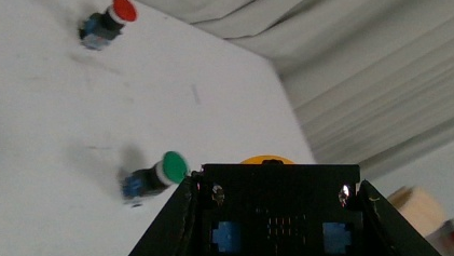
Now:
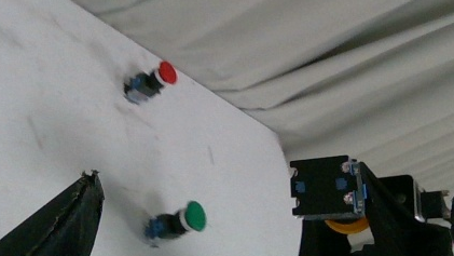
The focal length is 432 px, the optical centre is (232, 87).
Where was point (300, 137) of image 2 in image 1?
[296, 61]
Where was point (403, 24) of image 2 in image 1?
out of view
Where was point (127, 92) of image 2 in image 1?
[83, 37]
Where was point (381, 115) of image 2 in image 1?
[381, 25]
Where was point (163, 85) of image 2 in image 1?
[122, 25]
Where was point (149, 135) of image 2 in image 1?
[117, 83]
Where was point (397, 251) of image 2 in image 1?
moved
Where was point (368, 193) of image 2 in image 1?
moved
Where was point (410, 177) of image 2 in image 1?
moved
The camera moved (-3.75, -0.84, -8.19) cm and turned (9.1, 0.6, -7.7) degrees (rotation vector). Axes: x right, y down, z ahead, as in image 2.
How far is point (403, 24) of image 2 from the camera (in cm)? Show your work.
In image 1: out of view, so can't triangulate
Depth: about 81.1 cm
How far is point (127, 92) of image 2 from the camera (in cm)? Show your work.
In image 1: (83, 37)
Lens distortion: small
Without the rotation = (83, 37) rotated by (-9.1, -0.6, 7.7) degrees = (83, 86)
Disparity in x = 83 - 127 = -44 px
Pixels from centre = 83 - 232 = -149 px
Depth = (focal length * move right - pixels from centre * move ahead) / disparity = (432 * (-3.75) - (-149) * (-8.19)) / (-44) = (-1620 - 1220.31) / (-44) = -2840.31 / (-44) = 64.6 cm
